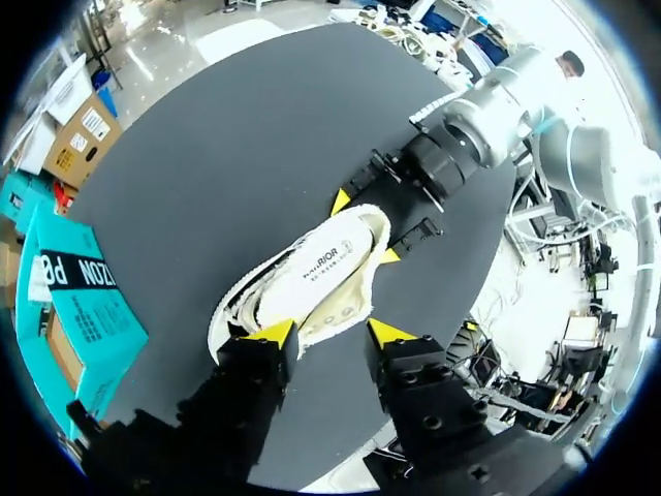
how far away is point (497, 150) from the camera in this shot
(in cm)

Approximately 17.4 centimetres.

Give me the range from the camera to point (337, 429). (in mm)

Its depth is about 244 millimetres.

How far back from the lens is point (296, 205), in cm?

28.3 centimetres.

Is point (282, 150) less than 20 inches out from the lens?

yes

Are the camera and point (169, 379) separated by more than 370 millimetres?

no

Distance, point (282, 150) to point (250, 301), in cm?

About 21.3 centimetres.

